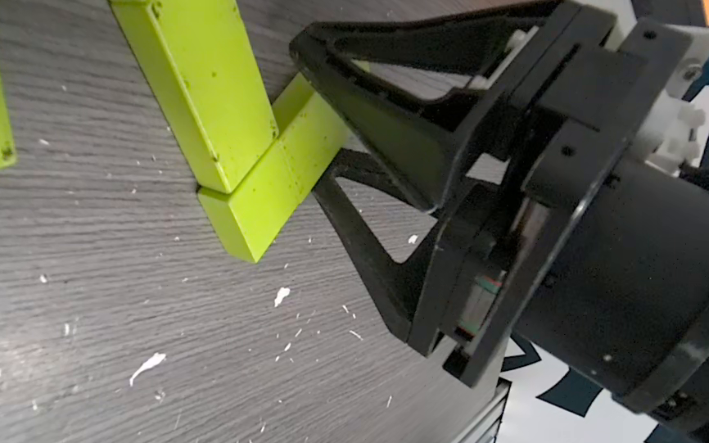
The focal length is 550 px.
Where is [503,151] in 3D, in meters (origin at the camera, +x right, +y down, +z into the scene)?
(0.036, -0.016, 0.153)

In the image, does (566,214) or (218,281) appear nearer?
(566,214)

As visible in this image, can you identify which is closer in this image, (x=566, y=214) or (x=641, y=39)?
(x=566, y=214)

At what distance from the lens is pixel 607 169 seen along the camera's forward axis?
4.89 inches

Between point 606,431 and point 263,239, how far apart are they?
661 millimetres

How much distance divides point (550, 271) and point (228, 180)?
0.306 ft

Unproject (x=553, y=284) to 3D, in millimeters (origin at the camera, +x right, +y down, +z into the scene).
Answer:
(49, 16, 152)

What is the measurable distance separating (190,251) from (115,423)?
0.194 ft

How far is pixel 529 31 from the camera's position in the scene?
0.547ft

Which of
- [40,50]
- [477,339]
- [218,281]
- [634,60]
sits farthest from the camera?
[218,281]

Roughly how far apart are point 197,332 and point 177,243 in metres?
0.037

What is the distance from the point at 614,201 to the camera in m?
0.149

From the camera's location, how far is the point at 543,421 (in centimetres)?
74.2

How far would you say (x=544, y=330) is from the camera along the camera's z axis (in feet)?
0.526

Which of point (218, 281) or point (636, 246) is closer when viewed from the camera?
point (636, 246)

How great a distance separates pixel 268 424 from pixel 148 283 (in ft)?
0.376

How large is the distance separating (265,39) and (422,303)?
98 mm

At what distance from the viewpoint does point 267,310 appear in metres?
0.230

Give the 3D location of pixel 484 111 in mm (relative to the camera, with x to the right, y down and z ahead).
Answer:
(29, -23, 139)

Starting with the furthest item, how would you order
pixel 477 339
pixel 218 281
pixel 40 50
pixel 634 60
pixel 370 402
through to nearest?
pixel 370 402 > pixel 218 281 > pixel 477 339 > pixel 634 60 > pixel 40 50

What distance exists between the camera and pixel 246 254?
0.620 feet

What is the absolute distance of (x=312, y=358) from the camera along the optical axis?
0.276 meters

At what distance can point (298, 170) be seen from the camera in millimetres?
202
